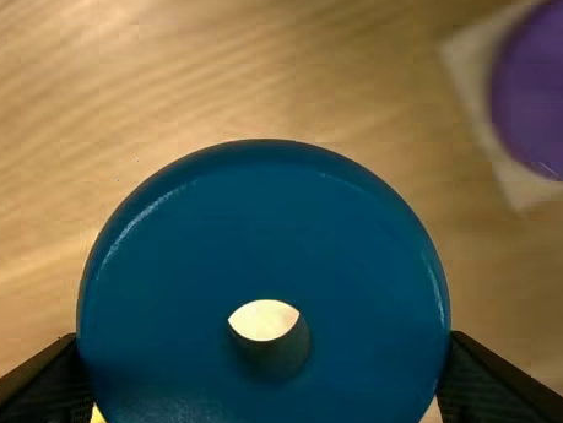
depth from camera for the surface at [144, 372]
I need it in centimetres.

7.9

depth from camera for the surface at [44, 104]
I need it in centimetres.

24.0

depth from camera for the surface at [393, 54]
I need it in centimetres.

22.4

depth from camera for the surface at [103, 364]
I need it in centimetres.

7.8

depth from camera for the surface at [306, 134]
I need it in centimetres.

23.7

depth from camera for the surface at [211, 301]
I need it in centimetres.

7.7

